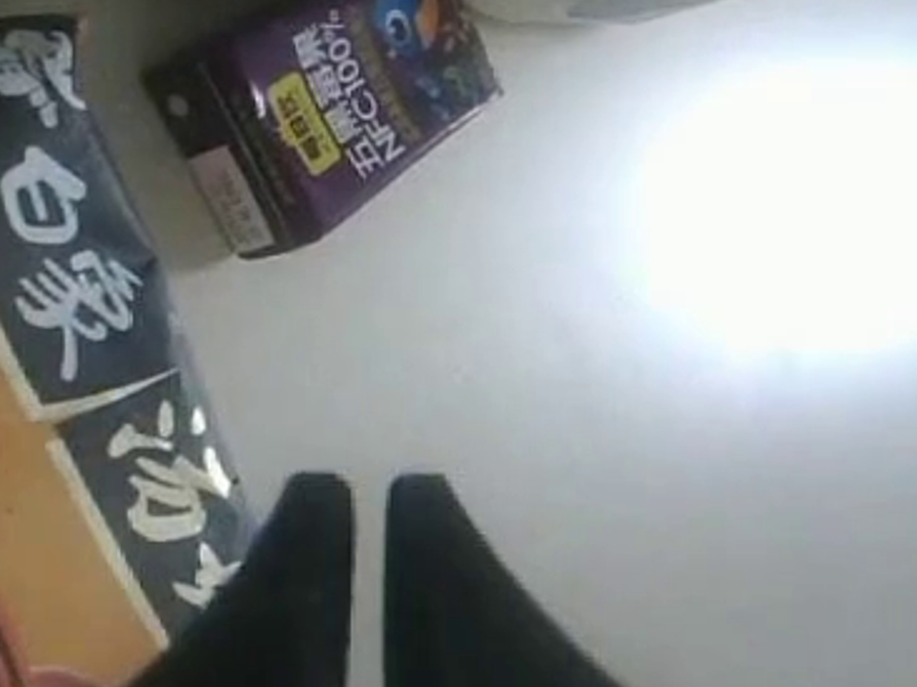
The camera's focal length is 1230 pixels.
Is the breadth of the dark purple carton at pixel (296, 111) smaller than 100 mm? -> Yes
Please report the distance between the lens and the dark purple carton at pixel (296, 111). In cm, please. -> ~28.6 cm
